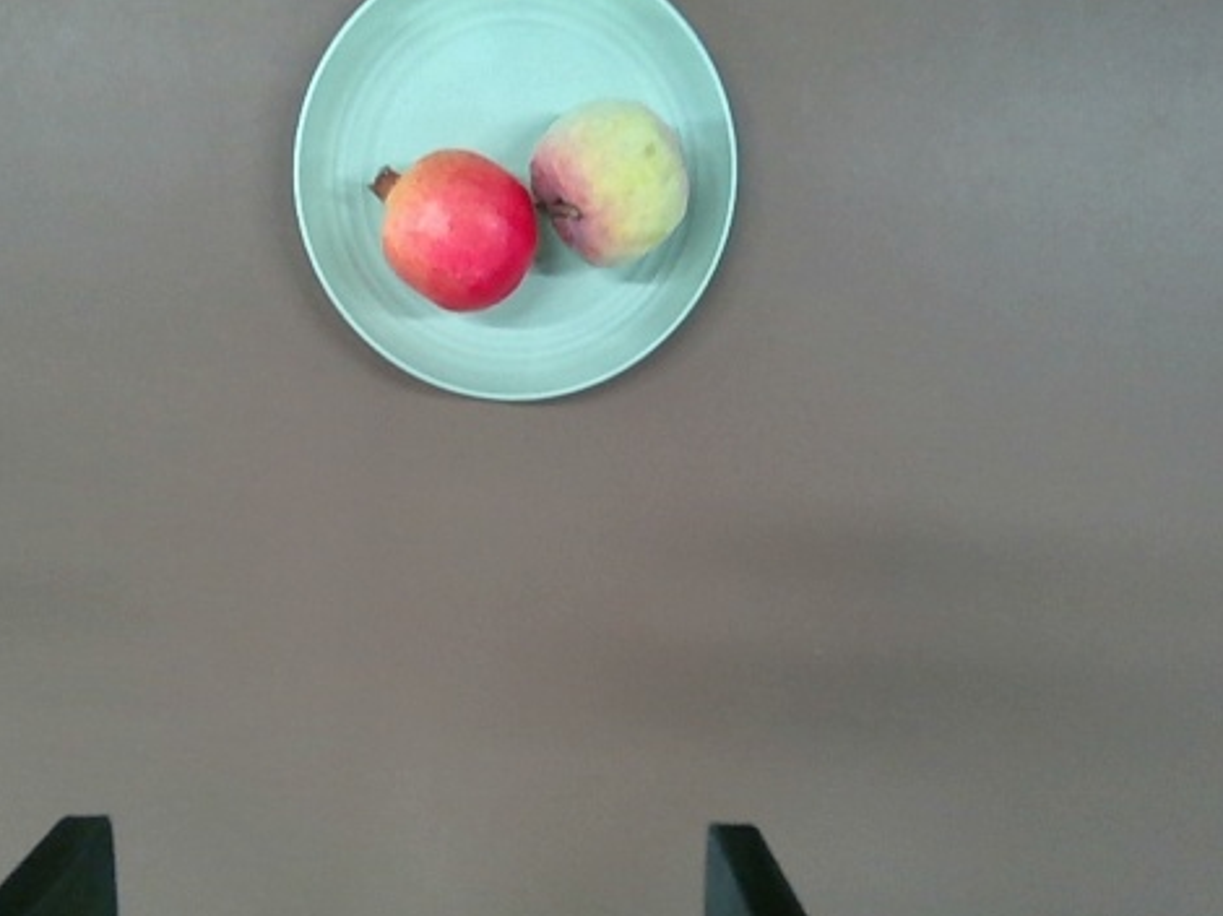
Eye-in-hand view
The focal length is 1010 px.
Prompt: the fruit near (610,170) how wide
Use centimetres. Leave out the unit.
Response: 7.1

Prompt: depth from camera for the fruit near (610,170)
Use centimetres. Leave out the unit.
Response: 46.5

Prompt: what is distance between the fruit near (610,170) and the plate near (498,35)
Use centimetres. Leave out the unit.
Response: 11.2

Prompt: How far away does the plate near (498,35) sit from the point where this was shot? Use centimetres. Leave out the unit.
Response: 51.6

